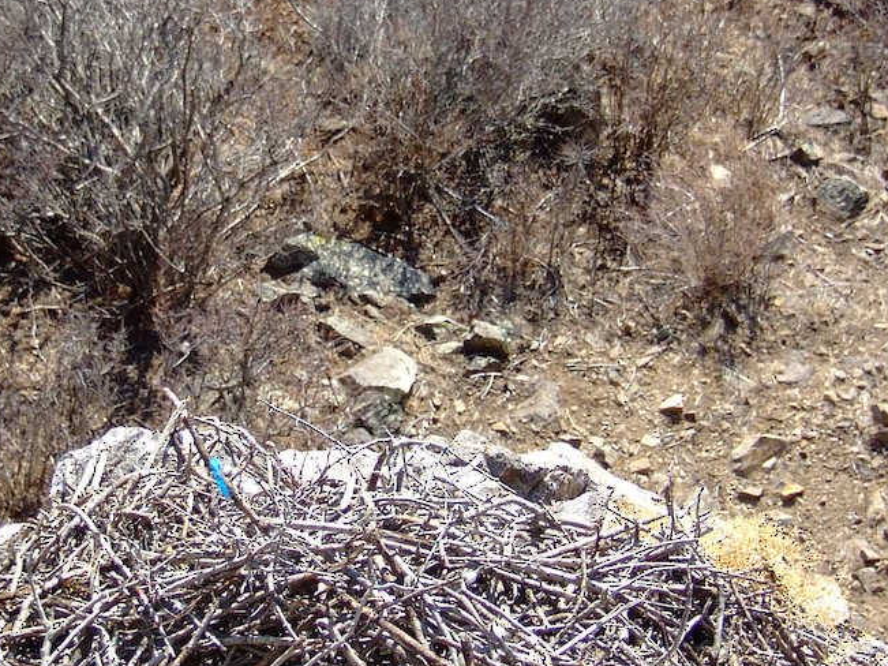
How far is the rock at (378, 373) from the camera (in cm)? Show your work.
Opposite edges: (338, 378), (417, 378)
Real span ≈ 29.9 cm
Span in pixels = 417 − 338 = 79 px
Focal length ≈ 1400 px
Depth = focal length × real span / span in pixels = 1400 × 29.9 / 79 = 529.9 cm
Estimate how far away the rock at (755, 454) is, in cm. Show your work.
Opposite edges: (731, 469), (786, 438)
Real span ≈ 24.0 cm
Span in pixels = √((786 − 731)² + (469 − 438)²) = 63 px
Depth = focal length × real span / span in pixels = 1400 × 24.0 / 63 = 533.3 cm
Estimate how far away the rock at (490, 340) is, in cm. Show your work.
Opposite edges: (461, 346), (513, 346)
Real span ≈ 20.6 cm
Span in pixels = 513 − 461 = 52 px
Depth = focal length × real span / span in pixels = 1400 × 20.6 / 52 = 554.6 cm
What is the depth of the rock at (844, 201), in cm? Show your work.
Opposite edges: (813, 198), (869, 198)
Real span ≈ 24.9 cm
Span in pixels = 869 − 813 = 56 px
Depth = focal length × real span / span in pixels = 1400 × 24.9 / 56 = 622.5 cm
